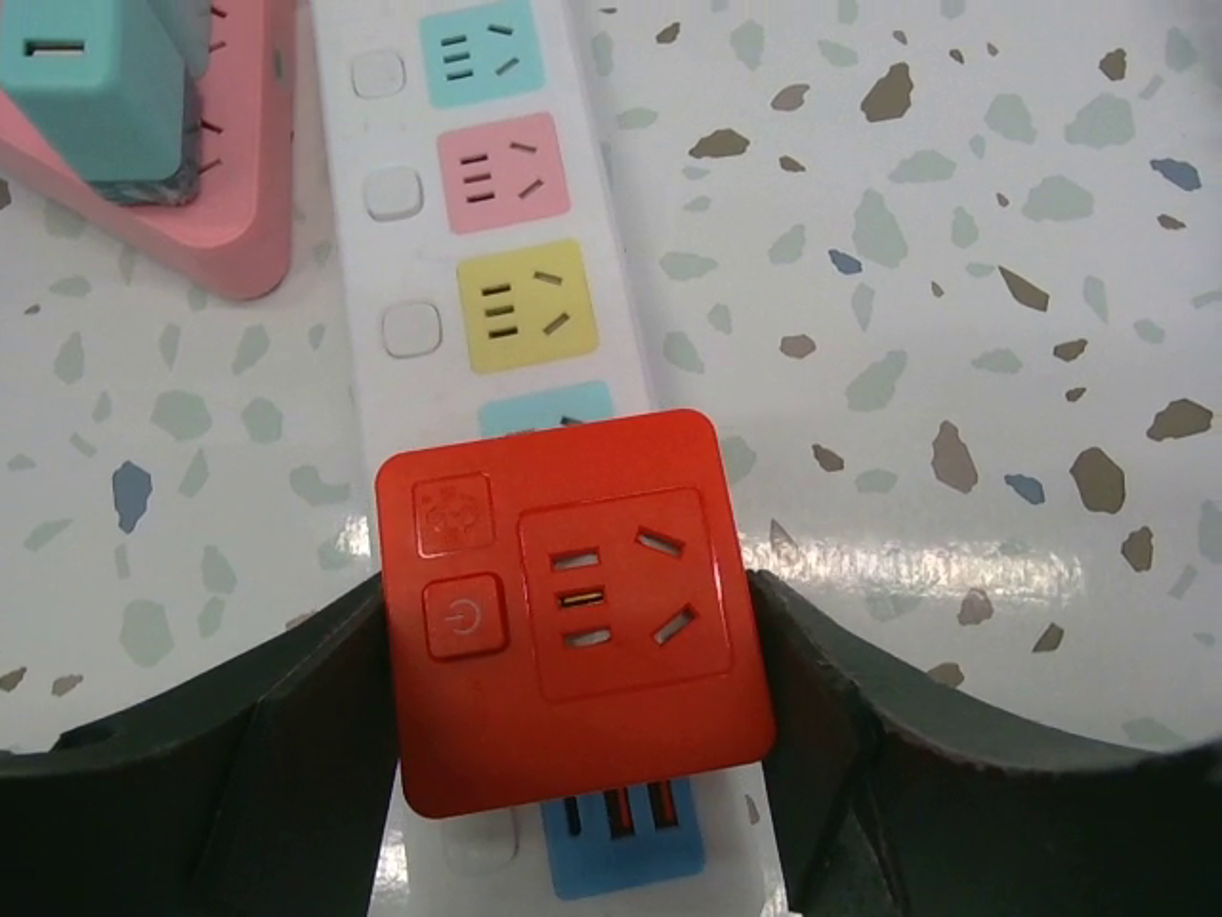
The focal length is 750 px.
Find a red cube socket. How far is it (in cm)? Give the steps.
Pixel: (575, 644)
Edge pixels: (535, 433), (595, 790)
Apparent size = √((595 − 535)² + (790 − 433)²) = 362 px
Physical size ≈ 5.7 cm
Distance = focal length × physical size ÷ apparent size = 750 × 5.7 ÷ 362 = 11.8 cm
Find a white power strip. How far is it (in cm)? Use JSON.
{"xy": [485, 281], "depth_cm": 20.0}
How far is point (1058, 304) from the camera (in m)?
0.221
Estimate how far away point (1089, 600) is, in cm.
20.0
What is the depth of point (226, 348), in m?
0.233
